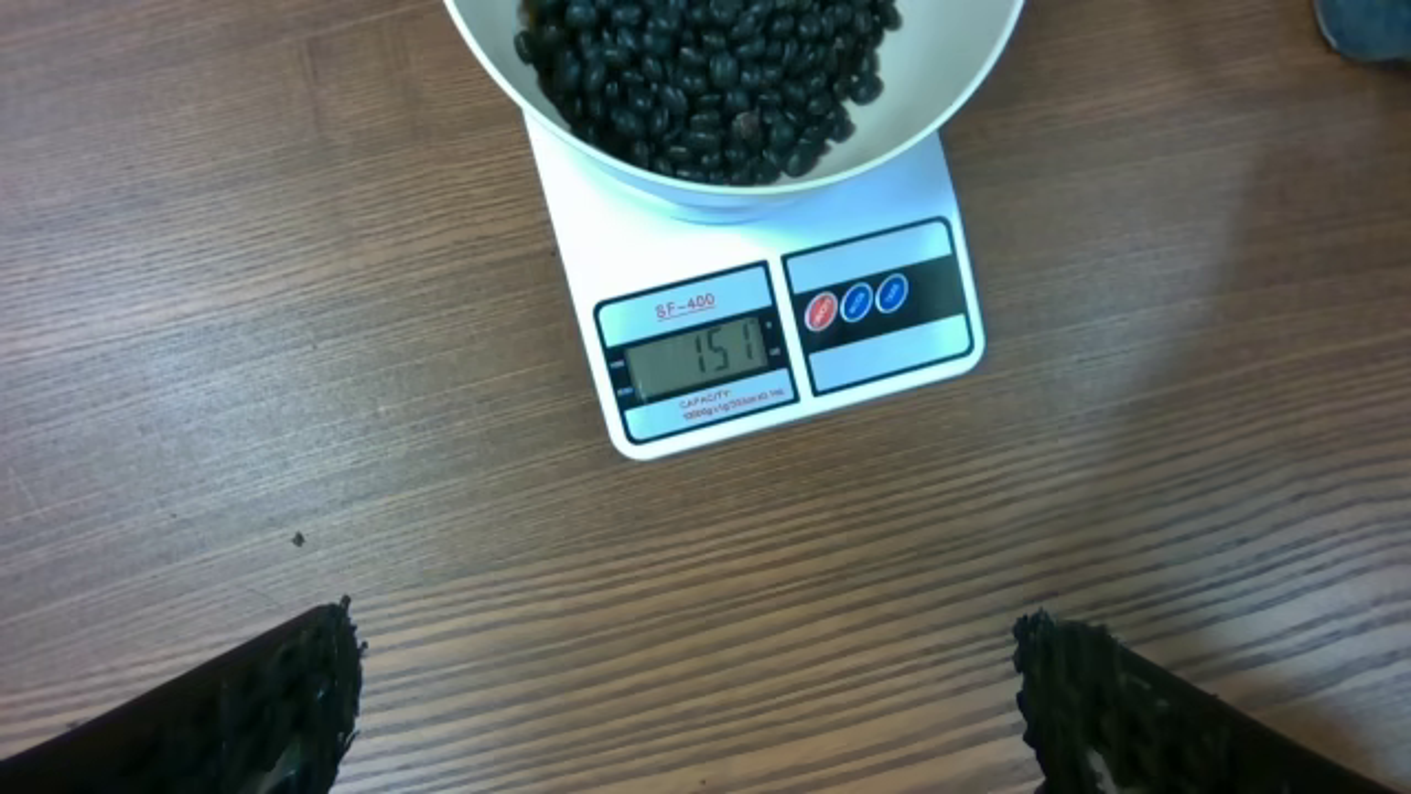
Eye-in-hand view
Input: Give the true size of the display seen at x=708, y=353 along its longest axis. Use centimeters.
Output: Roughly 5.1 cm
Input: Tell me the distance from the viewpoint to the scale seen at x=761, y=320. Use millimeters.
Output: Roughly 272 mm
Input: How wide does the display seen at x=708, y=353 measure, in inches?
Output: Roughly 0.8 in
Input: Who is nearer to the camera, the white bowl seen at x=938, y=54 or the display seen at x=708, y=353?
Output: The white bowl
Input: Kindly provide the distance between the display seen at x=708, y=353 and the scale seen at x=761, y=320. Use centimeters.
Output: Roughly 2.4 cm
